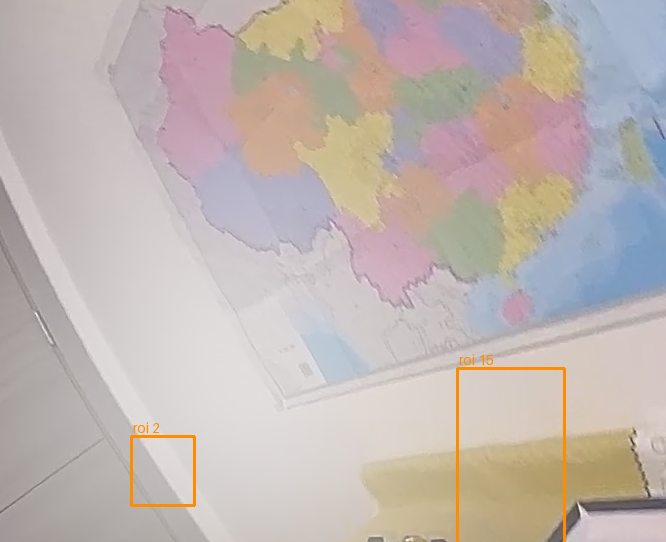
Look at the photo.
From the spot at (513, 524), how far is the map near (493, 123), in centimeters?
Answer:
About 36.8 centimeters
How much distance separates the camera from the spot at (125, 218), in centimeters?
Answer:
About 110.3 centimeters
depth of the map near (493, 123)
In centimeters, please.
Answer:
About 46.5 centimeters
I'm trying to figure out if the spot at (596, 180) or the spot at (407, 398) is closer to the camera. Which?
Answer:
The spot at (596, 180)
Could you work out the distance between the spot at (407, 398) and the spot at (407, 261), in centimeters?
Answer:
About 18.5 centimeters
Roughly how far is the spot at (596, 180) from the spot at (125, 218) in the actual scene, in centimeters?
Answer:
About 90.4 centimeters
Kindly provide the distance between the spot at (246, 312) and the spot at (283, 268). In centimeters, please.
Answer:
About 15.1 centimeters
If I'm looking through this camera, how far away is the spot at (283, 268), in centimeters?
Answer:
About 77.5 centimeters
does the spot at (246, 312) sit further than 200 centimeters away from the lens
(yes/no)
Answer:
No
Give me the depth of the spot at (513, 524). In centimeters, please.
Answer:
About 51.6 centimeters
